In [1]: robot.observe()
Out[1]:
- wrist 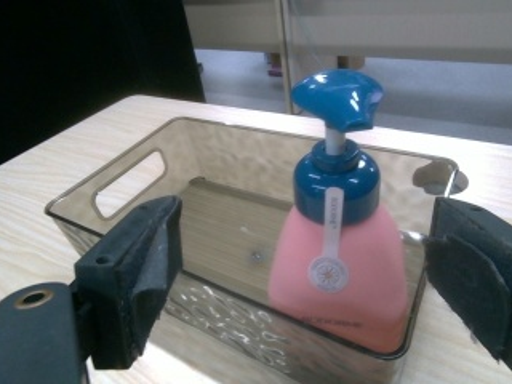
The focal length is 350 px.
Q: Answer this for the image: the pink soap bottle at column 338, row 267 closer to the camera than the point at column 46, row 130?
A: Yes
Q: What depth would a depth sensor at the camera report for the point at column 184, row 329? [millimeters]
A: 253
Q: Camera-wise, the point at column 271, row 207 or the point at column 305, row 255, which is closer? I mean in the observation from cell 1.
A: point at column 305, row 255
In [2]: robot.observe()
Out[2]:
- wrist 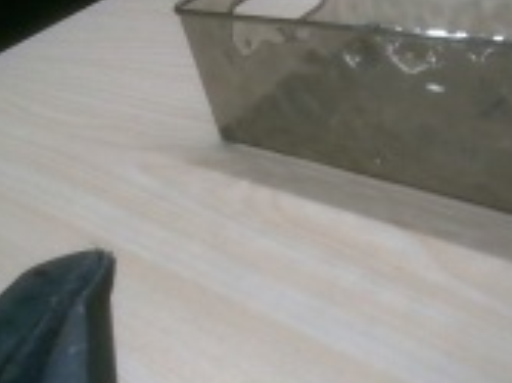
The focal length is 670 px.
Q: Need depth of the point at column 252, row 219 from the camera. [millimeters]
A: 312
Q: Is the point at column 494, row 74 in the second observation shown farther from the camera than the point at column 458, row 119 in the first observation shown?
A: No
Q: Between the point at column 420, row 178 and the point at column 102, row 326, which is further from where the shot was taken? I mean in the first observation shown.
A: point at column 420, row 178
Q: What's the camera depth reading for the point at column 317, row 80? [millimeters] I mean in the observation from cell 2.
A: 296
